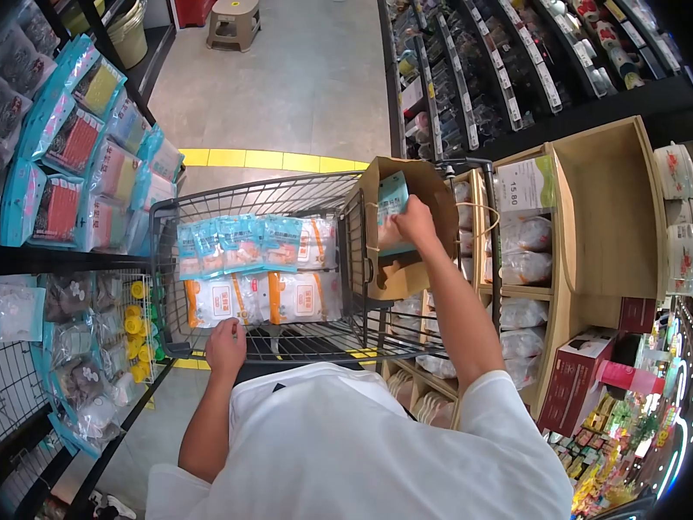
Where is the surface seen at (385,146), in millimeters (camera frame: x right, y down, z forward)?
(235, -668, 1462)

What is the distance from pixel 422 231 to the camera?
1.475ft

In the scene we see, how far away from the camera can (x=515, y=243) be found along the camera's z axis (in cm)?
67.0

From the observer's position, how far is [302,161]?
1.306 metres

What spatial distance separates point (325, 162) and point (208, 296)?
37.66 inches

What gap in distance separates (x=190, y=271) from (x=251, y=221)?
0.236 metres

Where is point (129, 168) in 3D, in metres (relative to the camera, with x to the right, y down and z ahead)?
(-0.619, -0.266, 0.542)

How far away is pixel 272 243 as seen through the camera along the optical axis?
2.544 feet

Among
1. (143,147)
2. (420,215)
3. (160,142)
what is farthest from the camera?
(160,142)

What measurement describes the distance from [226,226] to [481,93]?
1074 mm

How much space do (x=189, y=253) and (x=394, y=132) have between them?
128.8 cm

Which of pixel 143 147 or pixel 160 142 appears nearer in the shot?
pixel 143 147

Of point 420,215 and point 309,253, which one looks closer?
point 420,215

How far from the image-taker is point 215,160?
1.153 m

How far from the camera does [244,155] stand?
3.979 ft

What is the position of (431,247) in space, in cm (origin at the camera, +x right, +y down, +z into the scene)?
(14.2, -2.0, 43.1)

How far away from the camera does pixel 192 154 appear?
43.71 inches

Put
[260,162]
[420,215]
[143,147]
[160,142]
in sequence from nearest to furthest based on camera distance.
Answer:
[420,215] < [143,147] < [160,142] < [260,162]

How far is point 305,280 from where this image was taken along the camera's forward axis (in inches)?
32.76

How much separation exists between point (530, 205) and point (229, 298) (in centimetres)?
89.1

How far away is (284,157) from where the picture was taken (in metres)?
1.279

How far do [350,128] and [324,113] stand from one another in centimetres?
17.4

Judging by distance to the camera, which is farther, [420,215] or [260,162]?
[260,162]
